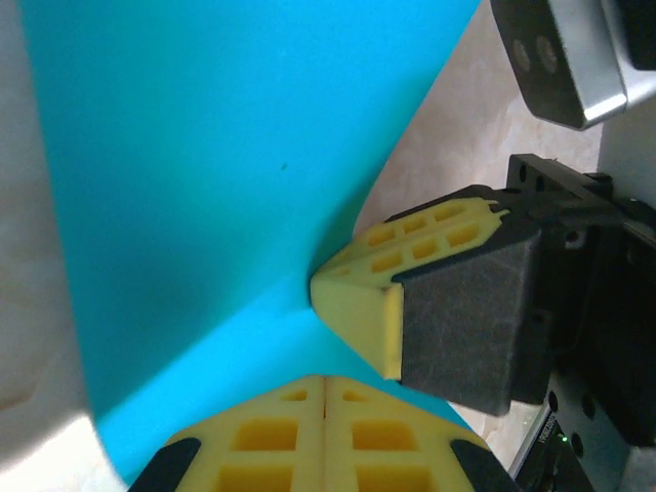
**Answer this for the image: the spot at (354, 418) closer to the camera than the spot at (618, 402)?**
Yes

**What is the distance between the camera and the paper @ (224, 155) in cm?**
Roughly 10.8 cm

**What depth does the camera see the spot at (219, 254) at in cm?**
Roughly 11.3 cm

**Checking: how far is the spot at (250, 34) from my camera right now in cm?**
Roughly 10.5 cm

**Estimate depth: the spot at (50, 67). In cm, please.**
Roughly 8.1 cm

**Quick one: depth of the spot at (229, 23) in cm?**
Roughly 10.1 cm

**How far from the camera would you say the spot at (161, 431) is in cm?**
Roughly 10.7 cm

